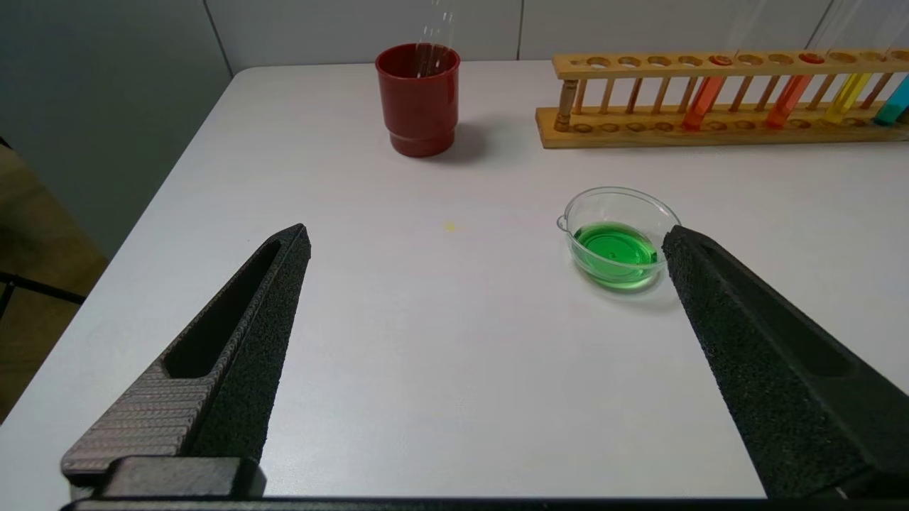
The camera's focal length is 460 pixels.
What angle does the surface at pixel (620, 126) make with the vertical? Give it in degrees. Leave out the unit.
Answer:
89
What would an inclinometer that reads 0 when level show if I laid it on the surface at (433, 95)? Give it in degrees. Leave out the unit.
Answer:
85
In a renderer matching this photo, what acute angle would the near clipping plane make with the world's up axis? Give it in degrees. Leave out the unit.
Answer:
48
